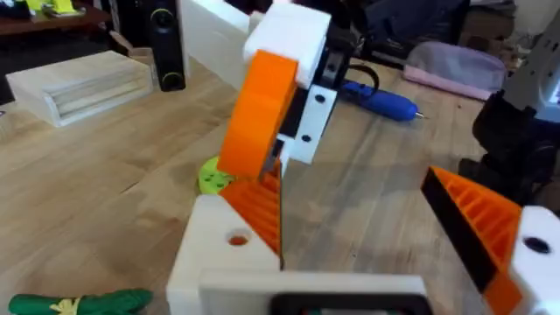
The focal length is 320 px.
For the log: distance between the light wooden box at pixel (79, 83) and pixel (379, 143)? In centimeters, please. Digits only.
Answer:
51.5
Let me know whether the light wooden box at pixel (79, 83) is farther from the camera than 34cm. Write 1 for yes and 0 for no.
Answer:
1
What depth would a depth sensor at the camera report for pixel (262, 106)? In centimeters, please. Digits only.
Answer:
14.1
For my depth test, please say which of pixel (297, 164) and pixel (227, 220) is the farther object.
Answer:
pixel (297, 164)
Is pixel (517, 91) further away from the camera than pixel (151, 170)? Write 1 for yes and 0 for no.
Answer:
0
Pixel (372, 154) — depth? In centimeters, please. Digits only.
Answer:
53.3
